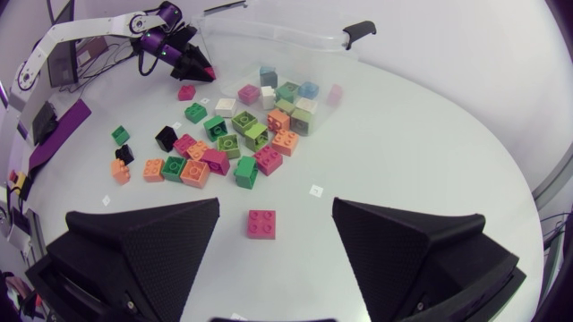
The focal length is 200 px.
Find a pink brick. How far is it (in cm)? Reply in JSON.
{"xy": [213, 157], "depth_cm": 26.8}
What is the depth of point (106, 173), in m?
0.283
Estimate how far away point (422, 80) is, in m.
0.472
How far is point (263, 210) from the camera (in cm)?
23.2
